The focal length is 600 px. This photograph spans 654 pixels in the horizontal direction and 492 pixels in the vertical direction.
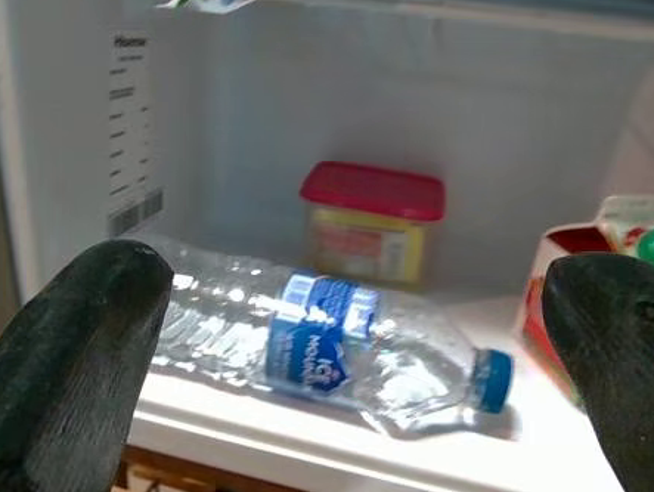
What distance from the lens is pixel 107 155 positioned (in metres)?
0.33

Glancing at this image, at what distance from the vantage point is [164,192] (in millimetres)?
397

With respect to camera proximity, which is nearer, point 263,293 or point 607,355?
point 607,355

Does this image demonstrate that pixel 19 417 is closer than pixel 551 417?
Yes

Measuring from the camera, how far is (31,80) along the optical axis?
0.843 feet

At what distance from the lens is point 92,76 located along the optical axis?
0.977 ft

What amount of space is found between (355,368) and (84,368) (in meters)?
0.22

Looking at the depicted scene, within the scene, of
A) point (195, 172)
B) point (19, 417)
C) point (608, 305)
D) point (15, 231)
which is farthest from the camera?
point (195, 172)

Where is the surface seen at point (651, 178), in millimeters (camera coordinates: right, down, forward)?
(198, -42, 366)

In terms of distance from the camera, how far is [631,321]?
79 mm

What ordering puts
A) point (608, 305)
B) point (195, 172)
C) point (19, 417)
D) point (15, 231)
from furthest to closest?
point (195, 172)
point (15, 231)
point (608, 305)
point (19, 417)

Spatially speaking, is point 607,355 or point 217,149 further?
point 217,149

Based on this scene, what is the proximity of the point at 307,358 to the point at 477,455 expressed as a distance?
0.287 feet

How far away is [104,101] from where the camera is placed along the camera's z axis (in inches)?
12.28

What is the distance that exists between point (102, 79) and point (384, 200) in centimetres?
17.6

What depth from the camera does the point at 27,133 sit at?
260 millimetres

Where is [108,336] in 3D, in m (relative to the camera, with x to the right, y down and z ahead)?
(-0.028, 0.011, 0.075)

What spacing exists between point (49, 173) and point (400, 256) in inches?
8.16

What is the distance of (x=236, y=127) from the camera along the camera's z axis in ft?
1.42

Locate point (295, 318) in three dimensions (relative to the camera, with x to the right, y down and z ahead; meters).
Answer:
(-0.015, 0.034, 0.281)

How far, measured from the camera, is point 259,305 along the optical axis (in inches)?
11.91

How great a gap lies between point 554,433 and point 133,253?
0.829 feet

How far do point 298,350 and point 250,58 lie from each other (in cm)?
22.5
